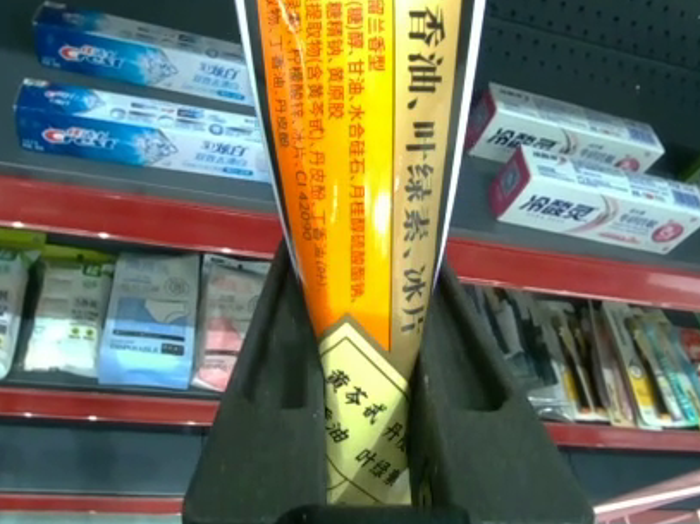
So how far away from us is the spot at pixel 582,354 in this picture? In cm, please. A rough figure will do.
Its depth is about 103 centimeters.
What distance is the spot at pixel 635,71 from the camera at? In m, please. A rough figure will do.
About 0.75 meters.
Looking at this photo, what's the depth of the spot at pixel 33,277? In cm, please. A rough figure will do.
77 centimeters or so.
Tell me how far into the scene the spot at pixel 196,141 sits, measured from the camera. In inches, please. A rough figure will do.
The spot at pixel 196,141 sits about 17 inches away.
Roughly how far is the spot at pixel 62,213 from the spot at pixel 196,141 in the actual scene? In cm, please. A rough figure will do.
Somewhere around 11 centimeters.
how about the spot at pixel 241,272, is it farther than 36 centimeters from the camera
Yep
